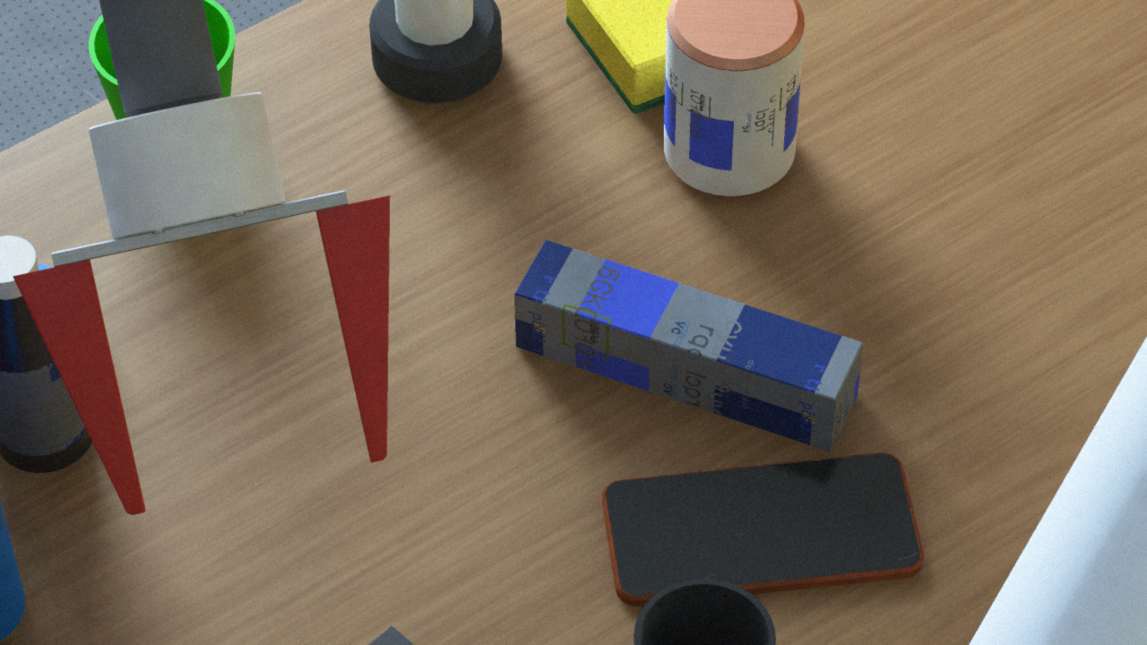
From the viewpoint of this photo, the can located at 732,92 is 1.65 m away.
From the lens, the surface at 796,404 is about 1.59 m away.
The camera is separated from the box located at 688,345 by 1.60 m.
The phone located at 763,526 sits 1.57 m from the camera.
